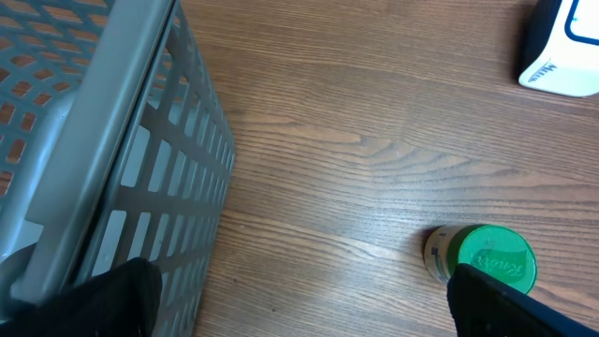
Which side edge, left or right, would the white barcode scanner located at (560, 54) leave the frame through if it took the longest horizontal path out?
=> Left
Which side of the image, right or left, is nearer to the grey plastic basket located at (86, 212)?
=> Left
